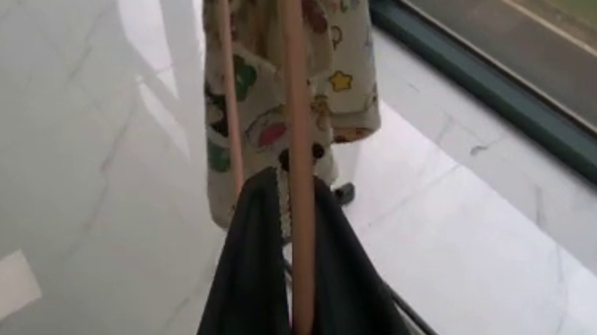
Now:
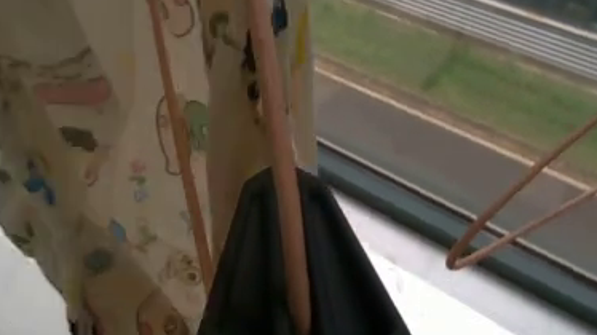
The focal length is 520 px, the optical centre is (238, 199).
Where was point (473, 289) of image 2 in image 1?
out of view
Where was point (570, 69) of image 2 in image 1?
out of view
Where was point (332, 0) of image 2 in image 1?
out of view
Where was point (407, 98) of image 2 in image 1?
out of view
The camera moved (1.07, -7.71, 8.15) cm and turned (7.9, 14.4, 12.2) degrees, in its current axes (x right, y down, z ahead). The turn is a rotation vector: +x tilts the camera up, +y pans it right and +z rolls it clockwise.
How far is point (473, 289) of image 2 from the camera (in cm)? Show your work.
Same point in image 1: out of view, so can't triangulate
Depth by eye ≈ 133.1 cm
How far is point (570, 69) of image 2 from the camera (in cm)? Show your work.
Same point in image 1: out of view, so can't triangulate
Depth by eye ≈ 106.4 cm
